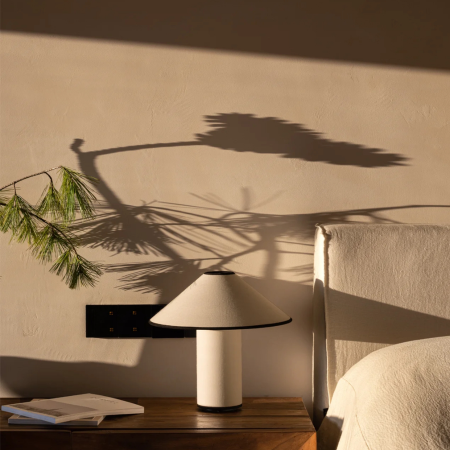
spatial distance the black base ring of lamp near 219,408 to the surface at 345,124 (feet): 2.6
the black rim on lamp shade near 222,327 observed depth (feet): 5.8
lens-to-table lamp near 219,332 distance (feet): 6.1
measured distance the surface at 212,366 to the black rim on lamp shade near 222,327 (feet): 0.5
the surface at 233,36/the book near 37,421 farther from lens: surface at 233,36
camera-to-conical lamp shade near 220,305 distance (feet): 5.9
